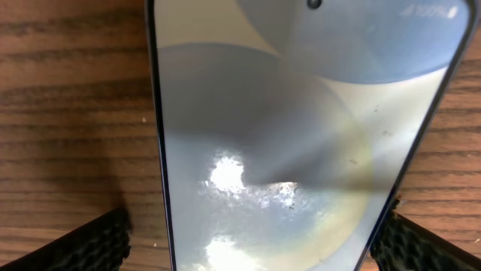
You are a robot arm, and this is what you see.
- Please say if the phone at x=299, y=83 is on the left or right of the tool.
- right
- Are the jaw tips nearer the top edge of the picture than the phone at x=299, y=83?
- no
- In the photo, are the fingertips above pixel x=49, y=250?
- yes
